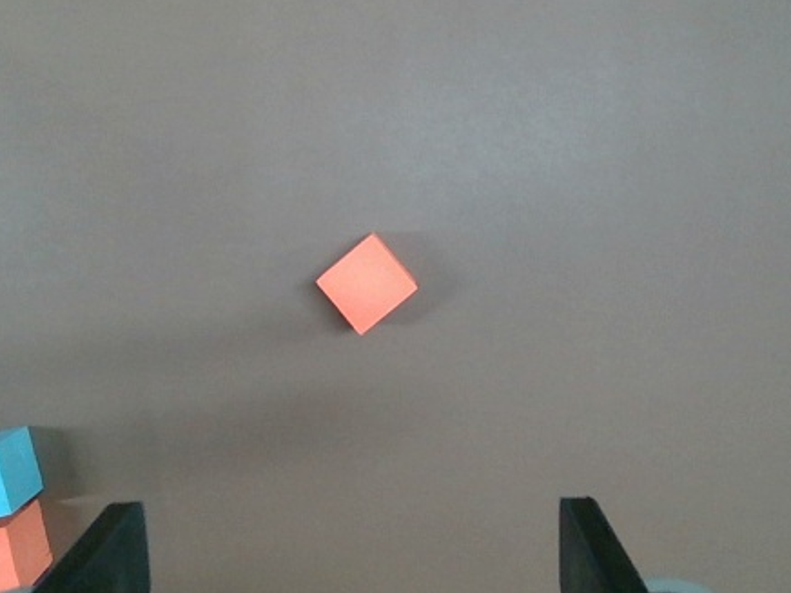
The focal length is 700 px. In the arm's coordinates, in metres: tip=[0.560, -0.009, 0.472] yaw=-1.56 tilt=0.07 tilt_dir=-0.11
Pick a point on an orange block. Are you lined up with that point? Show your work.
Orange block: at (365, 281)
Where the gripper would land: (380, 303)
Gap right in the image ≈ -0.011 m
Gap up in the image ≈ 0.018 m
Image right, in the arm's axes = (cos(yaw), sin(yaw)) = (cos(-1.56), sin(-1.56)) = (0.011, -1.000)
Image up, in the arm's axes = (-sin(yaw), cos(yaw)) = (1.000, 0.011)
Move = gap right × image right + gap up × image up = -0.011 × (0.011, -1.000) + 0.018 × (1.000, 0.011) = (0.018, 0.011) m
Goal = tip + move = (0.560, -0.009) + (0.018, 0.011) = (0.578, 0.002) m
Distance to move = √(0.018² + 0.011²) = 0.021 m
Lined up (within 0.02 m)? 0.021 ≥ 0.02, so no
